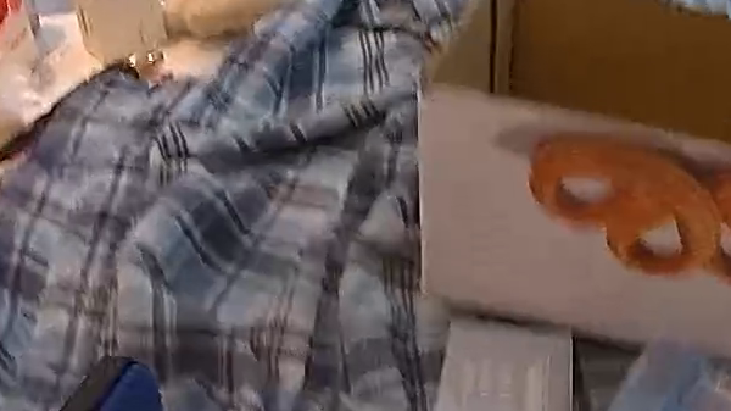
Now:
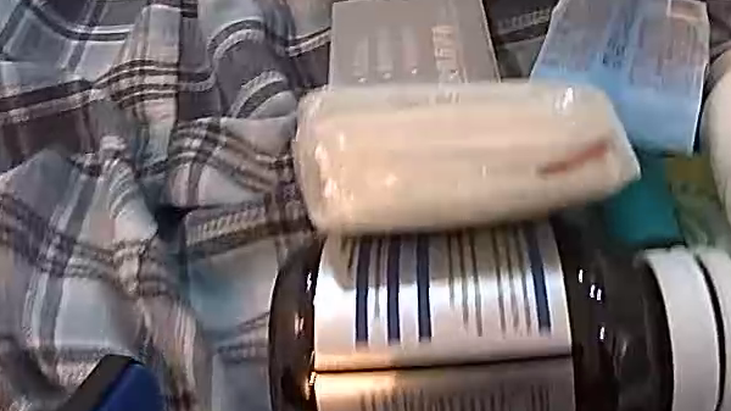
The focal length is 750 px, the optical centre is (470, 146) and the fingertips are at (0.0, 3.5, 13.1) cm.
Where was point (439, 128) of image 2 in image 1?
out of view
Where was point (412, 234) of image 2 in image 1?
out of view
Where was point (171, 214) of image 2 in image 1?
out of view
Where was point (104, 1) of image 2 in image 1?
[254, 249]
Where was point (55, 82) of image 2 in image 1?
[207, 322]
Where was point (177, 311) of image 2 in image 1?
out of view
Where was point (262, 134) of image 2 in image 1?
out of view
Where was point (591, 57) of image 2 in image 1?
out of view
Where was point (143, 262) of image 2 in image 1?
out of view
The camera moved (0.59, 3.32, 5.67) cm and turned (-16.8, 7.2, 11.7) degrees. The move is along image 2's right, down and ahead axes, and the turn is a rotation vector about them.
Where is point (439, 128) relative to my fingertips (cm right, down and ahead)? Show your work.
In image 1: out of view, so can't triangulate
Estimated depth ≈ 12.8 cm
Right of the camera = (x − centre x) × depth / focal length = (439 − 470) × 12.8 / 750 = -0.5 cm
Down from the camera = (y − centre y) × depth / focal length = (128 − 146) × 12.8 / 750 = -0.3 cm
Offset = (right, down, depth) − fingertips = (-0.5, -0.3, 12.8) − (0.0, 3.5, 13.1) = (-0.5, -3.8, -0.3) cm
If I closed now, would that point be between the fingertips? no
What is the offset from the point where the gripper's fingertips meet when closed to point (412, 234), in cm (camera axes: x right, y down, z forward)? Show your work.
In image 1: out of view, so can't triangulate
Estimated depth ≈ 13.7 cm
Right of the camera = (x − centre x) × depth / focal length = (412 − 470) × 13.7 / 750 = -1.1 cm
Down from the camera = (y − centre y) × depth / focal length = (234 − 146) × 13.7 / 750 = 1.6 cm
Offset = (right, down, depth) − fingertips = (-1.1, 1.6, 13.7) − (0.0, 3.5, 13.1) = (-1.1, -1.9, 0.6) cm
If I closed now, would that point be between the fingertips? maybe
